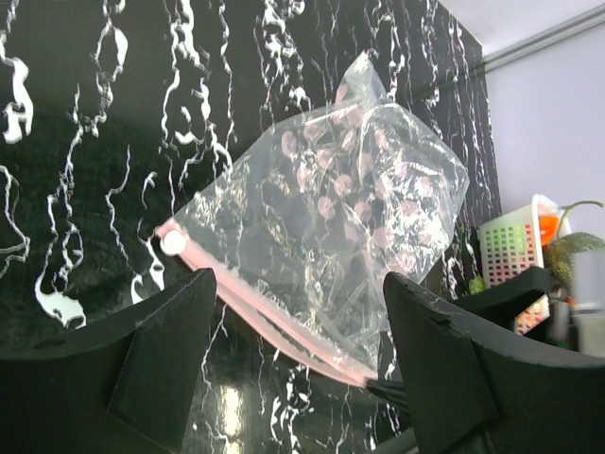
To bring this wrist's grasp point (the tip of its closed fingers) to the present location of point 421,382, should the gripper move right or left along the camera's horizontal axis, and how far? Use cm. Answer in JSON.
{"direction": "right", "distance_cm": 3.4}

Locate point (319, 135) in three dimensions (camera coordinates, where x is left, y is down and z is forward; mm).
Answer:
(-17, -104, 407)

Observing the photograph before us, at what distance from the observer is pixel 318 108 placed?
412 millimetres

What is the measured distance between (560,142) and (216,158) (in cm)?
77.5

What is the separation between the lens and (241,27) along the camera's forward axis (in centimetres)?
35.1

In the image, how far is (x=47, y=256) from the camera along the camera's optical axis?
0.22 meters

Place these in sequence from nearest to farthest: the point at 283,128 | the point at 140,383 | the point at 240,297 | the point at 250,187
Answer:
1. the point at 140,383
2. the point at 240,297
3. the point at 250,187
4. the point at 283,128

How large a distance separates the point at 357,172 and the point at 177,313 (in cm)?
37.0

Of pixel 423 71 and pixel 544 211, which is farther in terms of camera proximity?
pixel 544 211

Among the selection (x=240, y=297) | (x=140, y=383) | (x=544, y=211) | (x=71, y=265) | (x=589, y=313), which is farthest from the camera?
(x=544, y=211)

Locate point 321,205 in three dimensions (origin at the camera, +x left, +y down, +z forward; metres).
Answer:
(-0.019, -0.027, 0.397)

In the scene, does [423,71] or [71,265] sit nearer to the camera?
[71,265]

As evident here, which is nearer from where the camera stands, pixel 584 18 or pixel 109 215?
pixel 109 215

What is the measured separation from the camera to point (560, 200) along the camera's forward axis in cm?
76.4

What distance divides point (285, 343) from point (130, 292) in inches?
5.29

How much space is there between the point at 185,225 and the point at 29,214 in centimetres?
10.0

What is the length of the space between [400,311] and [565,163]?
837 millimetres

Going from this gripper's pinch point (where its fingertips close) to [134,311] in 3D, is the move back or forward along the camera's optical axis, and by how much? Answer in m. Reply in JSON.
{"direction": "back", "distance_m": 0.054}

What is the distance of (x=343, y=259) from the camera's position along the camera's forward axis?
41.0 cm

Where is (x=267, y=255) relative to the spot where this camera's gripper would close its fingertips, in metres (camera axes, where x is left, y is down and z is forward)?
(0.031, 0.004, 0.190)

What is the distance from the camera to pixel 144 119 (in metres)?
0.28

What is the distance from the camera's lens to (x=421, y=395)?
0.328 ft

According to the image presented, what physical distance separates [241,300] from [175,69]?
195mm

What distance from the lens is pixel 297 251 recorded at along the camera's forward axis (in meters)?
0.36

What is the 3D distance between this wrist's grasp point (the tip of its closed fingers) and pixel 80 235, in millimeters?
168

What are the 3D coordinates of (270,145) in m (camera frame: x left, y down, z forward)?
(0.032, -0.083, 0.357)

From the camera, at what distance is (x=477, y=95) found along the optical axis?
0.77 m
